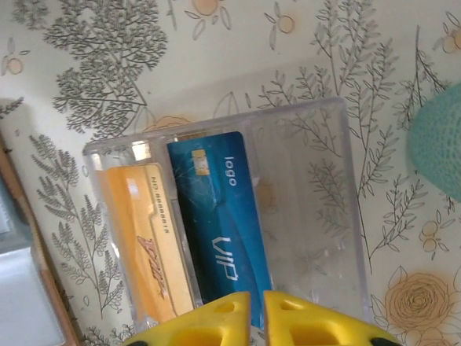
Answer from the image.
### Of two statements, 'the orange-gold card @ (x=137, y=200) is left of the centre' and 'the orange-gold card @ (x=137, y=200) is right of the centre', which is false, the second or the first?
The second.

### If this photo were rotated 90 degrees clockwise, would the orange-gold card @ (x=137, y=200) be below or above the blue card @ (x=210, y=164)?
Above.

